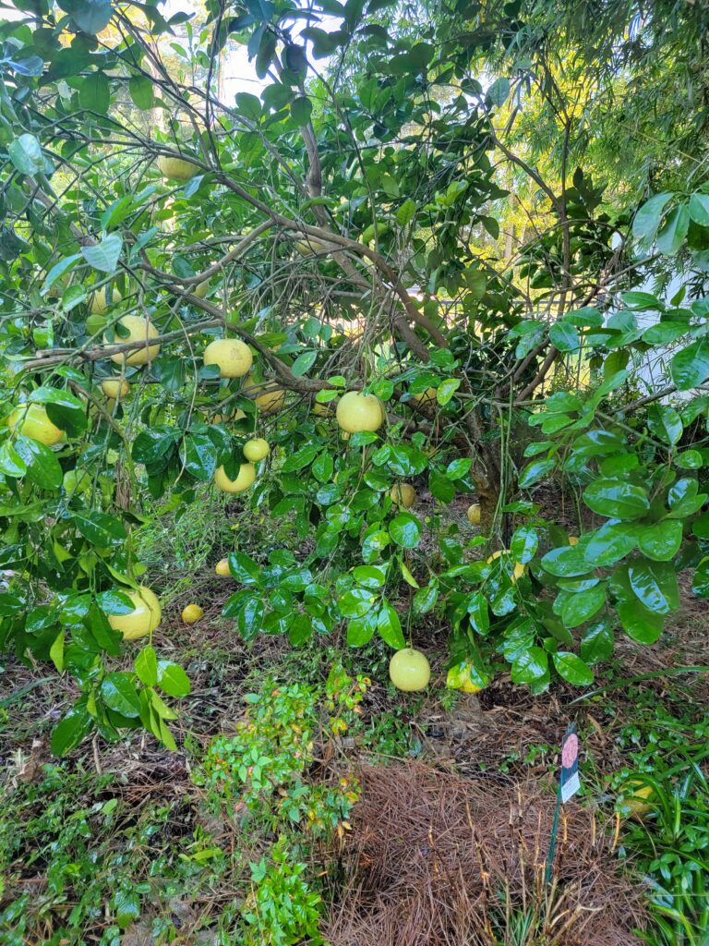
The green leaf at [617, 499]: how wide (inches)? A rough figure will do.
I'd estimate 3 inches.

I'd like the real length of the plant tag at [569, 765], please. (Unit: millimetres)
I'd say 204 millimetres.

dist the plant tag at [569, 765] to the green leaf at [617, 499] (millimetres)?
Around 841 millimetres, point to point.

